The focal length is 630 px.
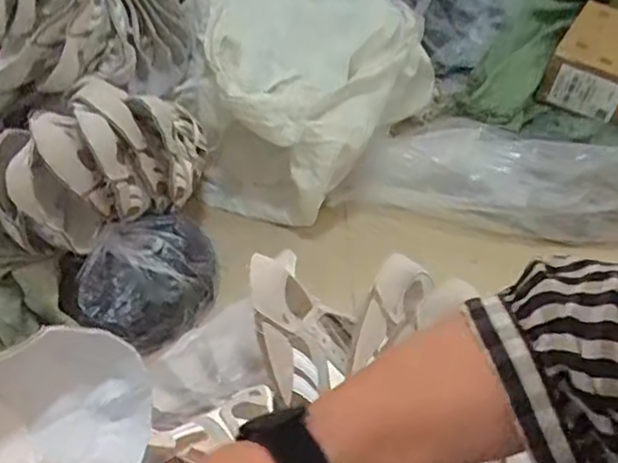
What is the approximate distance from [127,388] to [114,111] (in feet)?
1.844

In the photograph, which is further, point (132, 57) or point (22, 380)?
point (132, 57)

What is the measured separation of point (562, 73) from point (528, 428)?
106.6cm

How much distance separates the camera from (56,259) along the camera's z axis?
3.162 feet

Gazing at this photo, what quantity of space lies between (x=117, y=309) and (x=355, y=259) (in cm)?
44.8

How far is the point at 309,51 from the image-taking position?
3.307ft

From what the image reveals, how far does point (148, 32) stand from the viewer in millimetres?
1181

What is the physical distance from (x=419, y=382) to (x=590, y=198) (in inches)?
33.93

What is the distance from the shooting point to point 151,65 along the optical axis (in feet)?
3.823

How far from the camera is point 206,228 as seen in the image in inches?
50.45

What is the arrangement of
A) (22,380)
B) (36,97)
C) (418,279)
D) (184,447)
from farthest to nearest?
(36,97), (418,279), (184,447), (22,380)

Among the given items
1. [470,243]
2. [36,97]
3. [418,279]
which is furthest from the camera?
[470,243]

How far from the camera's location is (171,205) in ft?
3.487

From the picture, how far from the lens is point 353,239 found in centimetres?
116.7

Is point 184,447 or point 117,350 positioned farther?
point 184,447

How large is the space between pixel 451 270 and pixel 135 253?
1.816 ft

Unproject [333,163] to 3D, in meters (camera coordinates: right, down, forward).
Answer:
(0.044, -0.120, 1.105)

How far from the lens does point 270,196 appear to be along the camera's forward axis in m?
1.175

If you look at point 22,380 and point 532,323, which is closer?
point 532,323

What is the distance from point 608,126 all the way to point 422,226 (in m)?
0.505

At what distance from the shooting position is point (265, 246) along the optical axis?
1.209 m

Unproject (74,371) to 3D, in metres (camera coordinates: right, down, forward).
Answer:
(-0.158, 0.094, 0.425)

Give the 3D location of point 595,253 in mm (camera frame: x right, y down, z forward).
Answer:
(540, 41, 1175)
